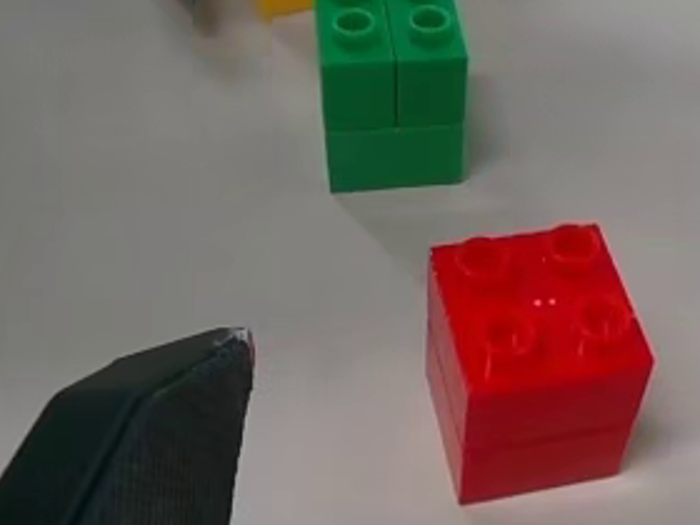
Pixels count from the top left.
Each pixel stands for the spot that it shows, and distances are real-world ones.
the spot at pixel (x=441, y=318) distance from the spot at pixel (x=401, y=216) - 5.9 centimetres.
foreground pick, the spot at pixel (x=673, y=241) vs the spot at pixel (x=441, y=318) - The spot at pixel (x=441, y=318).
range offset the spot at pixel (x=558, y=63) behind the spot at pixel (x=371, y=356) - 5.6 centimetres.
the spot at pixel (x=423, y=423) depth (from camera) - 18.5 centimetres.
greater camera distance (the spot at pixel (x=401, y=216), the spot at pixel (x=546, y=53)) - The spot at pixel (x=546, y=53).
